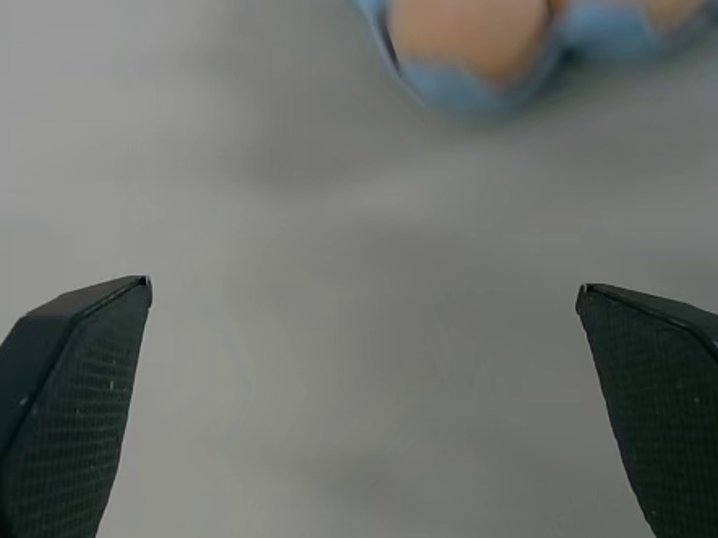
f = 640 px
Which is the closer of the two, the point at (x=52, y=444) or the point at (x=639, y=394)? The point at (x=52, y=444) is in front.
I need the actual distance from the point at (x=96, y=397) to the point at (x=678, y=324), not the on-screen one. Straight line: 7.1 cm.
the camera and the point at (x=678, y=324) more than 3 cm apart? yes
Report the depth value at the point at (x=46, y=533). 6.4 cm, roughly.
